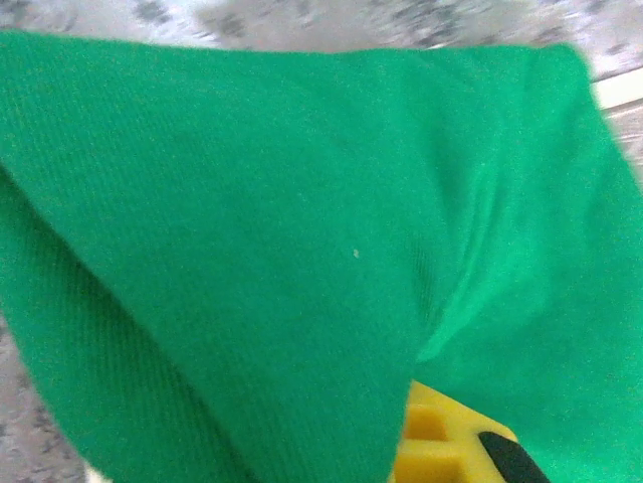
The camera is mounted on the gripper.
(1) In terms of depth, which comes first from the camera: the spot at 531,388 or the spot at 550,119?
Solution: the spot at 531,388
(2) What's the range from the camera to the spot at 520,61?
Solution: 20.3 centimetres
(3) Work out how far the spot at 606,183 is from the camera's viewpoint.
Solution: 22.1 centimetres
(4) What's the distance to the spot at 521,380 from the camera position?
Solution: 18.3 centimetres
